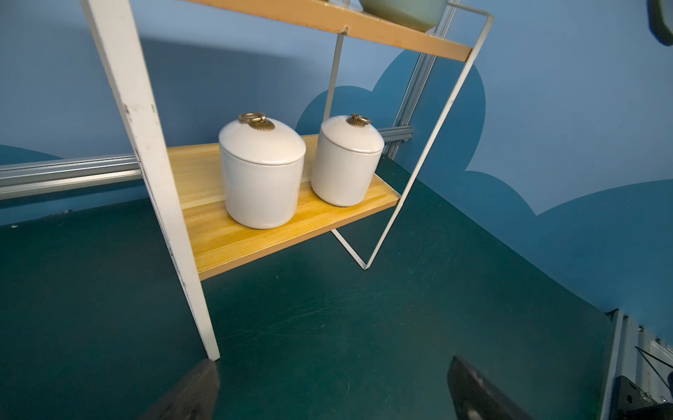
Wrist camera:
Prompt: What is the depth value of the white canister @ [263, 149], in mm?
Response: 187

Prompt: How wide must the gripper open to fit around the white canister @ [263, 149], in mm?
Response: 70

